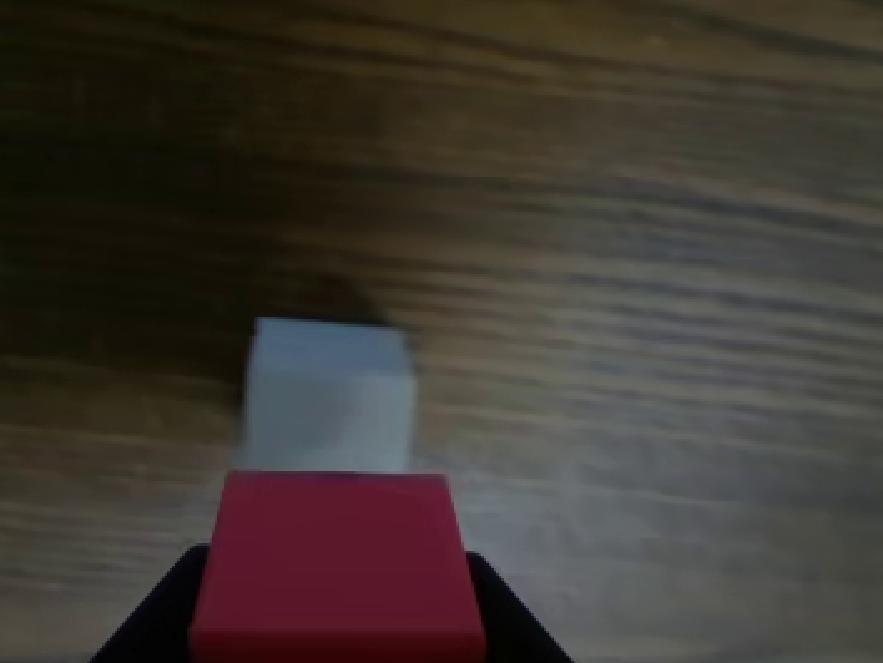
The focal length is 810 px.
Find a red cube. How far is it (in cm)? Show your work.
Position in the image: (337, 636)
Opposite edges: (198, 609), (477, 609)
Size in the image = 477 − 198 = 279 px
Actual size ≈ 2.5 cm
Distance from the camera = focal length × actual size / size in the image = 810 × 2.5 / 279 = 7.3 cm
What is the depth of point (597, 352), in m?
0.151
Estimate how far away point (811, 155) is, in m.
0.144
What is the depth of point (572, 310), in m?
0.149
